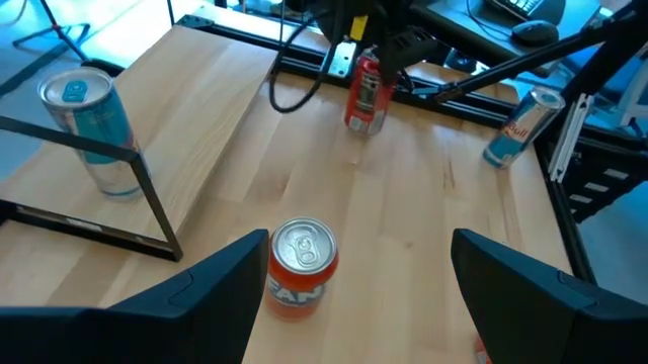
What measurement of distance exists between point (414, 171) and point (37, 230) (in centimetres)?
49.9

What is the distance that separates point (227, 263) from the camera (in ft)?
0.255

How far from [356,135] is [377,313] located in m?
0.291

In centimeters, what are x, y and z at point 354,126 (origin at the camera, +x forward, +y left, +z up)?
(54.6, -4.6, 9.7)

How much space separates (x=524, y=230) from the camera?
1.611 feet

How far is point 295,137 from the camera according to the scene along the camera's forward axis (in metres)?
0.527

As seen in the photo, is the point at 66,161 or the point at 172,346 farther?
the point at 66,161

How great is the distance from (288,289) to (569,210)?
500 mm

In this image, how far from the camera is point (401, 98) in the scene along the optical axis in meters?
0.627

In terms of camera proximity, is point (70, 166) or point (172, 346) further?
point (70, 166)

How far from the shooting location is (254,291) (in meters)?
0.092

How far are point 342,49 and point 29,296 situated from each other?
0.622 metres

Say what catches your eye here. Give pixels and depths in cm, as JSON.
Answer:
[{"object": "orange can", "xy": [302, 265], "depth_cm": 26.7}]

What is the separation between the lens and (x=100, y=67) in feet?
1.644

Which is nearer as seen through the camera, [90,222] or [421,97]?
[90,222]

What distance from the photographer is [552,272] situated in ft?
0.239

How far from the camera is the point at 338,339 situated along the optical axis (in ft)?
1.155

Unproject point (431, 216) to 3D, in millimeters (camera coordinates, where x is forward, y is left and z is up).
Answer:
(476, -152, -46)
